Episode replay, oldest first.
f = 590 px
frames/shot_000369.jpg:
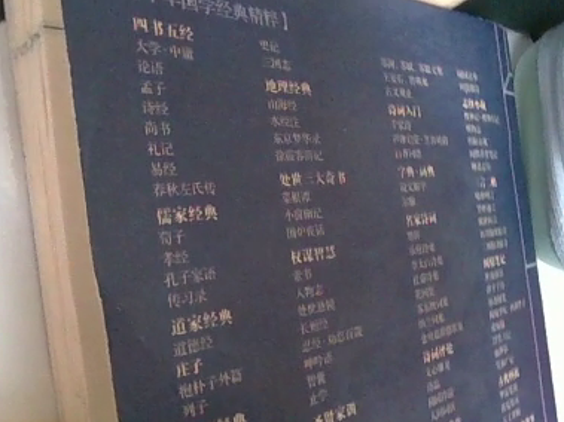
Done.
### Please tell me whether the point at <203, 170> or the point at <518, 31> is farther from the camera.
the point at <518, 31>

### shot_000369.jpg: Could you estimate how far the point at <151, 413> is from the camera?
0.086 metres

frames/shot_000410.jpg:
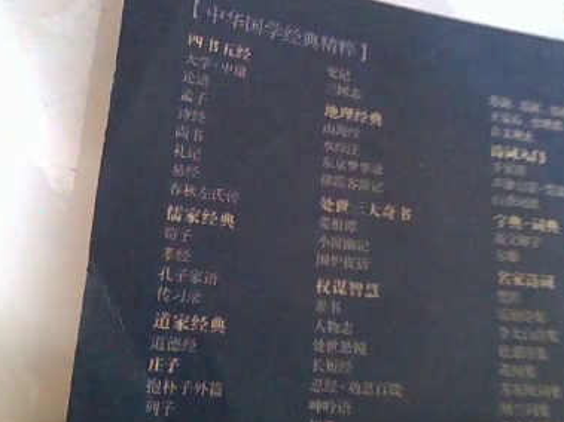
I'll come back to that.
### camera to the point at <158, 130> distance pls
0.096 metres

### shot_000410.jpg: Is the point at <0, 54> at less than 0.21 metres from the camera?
yes

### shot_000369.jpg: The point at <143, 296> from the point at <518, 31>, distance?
0.144 metres

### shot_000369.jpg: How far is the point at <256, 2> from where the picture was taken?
0.109 metres

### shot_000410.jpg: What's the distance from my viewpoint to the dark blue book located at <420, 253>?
0.104 metres

